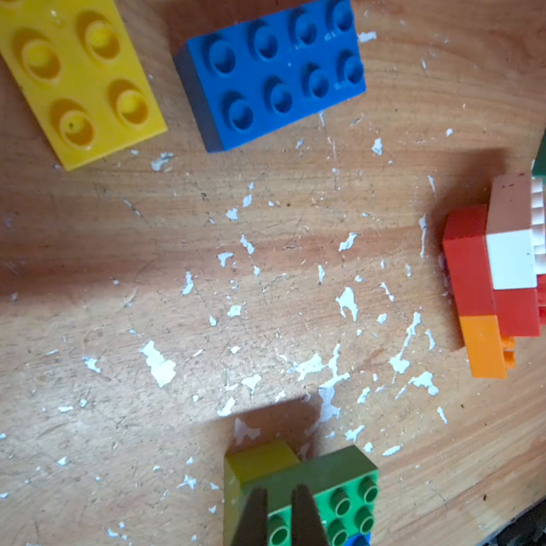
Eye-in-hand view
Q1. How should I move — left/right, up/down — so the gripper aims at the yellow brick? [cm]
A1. left by 5.6 and up by 9.5

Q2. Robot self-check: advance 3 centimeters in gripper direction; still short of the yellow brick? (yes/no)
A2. yes

